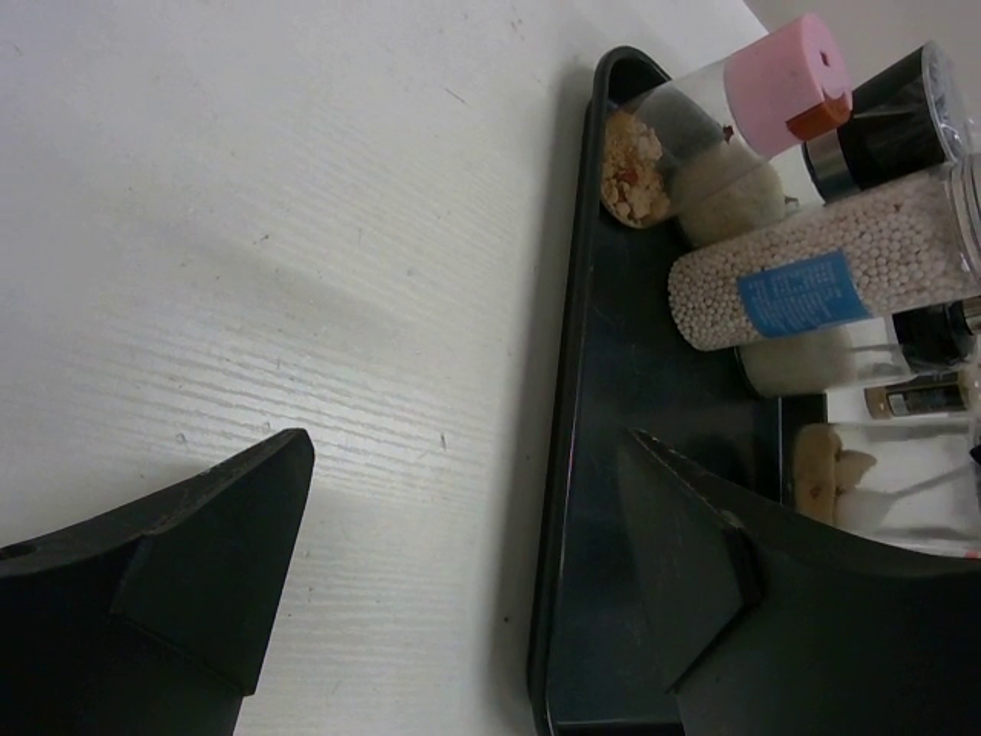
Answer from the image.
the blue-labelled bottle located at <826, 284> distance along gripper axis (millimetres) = 124
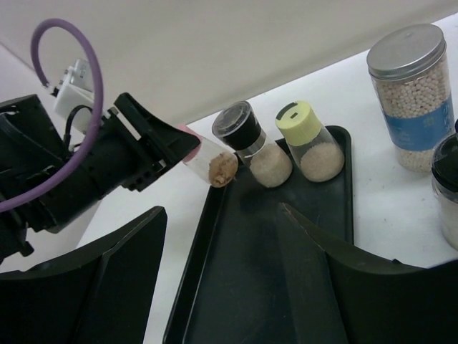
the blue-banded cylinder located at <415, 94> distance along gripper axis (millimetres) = 127
